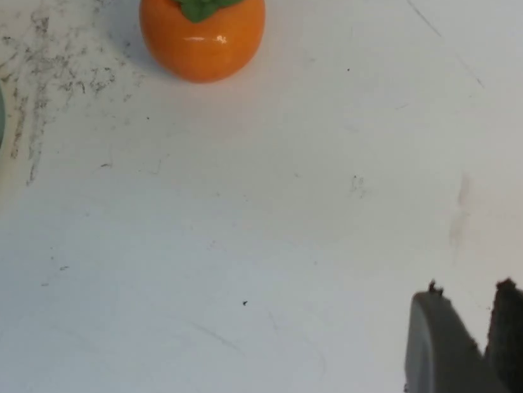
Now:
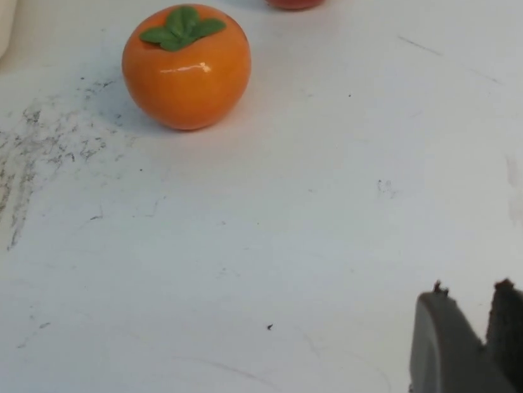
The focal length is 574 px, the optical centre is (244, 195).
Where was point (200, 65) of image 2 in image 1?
[218, 38]
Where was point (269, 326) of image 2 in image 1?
[244, 302]
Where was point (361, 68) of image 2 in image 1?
[364, 36]
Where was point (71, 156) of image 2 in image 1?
[81, 86]
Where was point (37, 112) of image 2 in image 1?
[45, 18]
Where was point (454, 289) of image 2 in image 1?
[389, 295]
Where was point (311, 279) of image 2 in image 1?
[282, 265]
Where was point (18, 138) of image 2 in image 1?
[28, 50]
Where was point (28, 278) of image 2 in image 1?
[47, 218]
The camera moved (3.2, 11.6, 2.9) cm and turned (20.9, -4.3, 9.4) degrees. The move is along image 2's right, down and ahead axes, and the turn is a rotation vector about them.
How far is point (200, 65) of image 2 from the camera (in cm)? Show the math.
Match in image 1: (218, 38)
Lens distortion: small
Without the rotation = (218, 38) rotated by (-20.9, 4.3, -9.4) degrees = (254, 253)
Parallax in y = 253 - 65 = 188 px
Pixels from centre = 253 - 195 = 58 px
Depth = (focal length * move down - pixels from centre * move ahead) / parallax = (574 * 11.6 - 58 * 2.9) / 188 = (6658.4 - 168.2) / 188 = 6490.2 / 188 = 34.5 cm
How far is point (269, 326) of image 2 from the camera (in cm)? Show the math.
Match in image 1: (244, 302)
Lens distortion: small
Without the rotation = (244, 302) rotated by (-20.9, 4.3, -9.4) degrees = (330, 541)
Parallax in y = 541 - 326 = 215 px
Pixels from centre = 541 - 195 = 346 px
Depth = (focal length * move down - pixels from centre * move ahead) / parallax = (574 * 11.6 - 346 * 2.9) / 215 = (6658.4 - 1003.4) / 215 = 5655 / 215 = 26.3 cm
